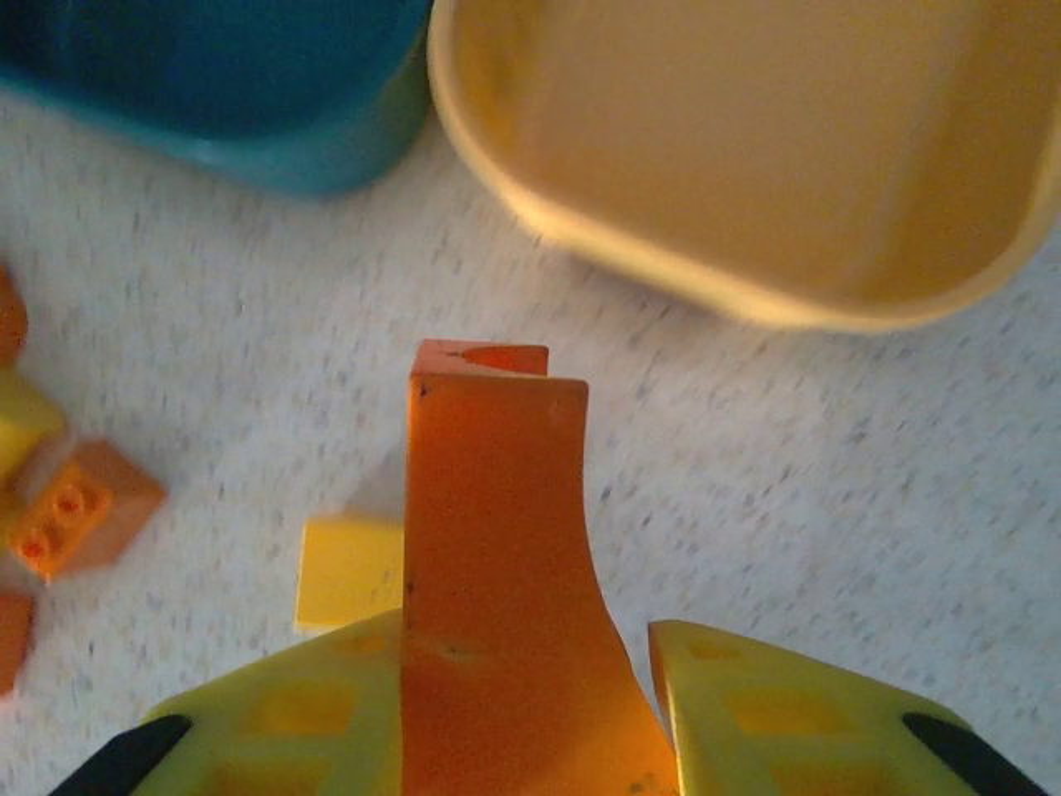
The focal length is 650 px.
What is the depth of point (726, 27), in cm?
22.6
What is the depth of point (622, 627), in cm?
8.3
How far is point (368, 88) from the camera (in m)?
0.162
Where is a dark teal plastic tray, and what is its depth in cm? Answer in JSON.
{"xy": [289, 95], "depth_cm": 22.8}
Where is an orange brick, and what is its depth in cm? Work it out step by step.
Pixel: (101, 498)
Endpoints: (46, 487), (123, 548)
Span in pixels = √((123 - 46)² + (548 - 487)²) = 98 px
Actual span ≈ 3.2 cm
Distance from the camera = focal length × actual span / span in pixels = 650 × 3.2 / 98 = 21.2 cm
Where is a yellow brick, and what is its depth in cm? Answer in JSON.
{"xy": [352, 572], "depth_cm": 18.8}
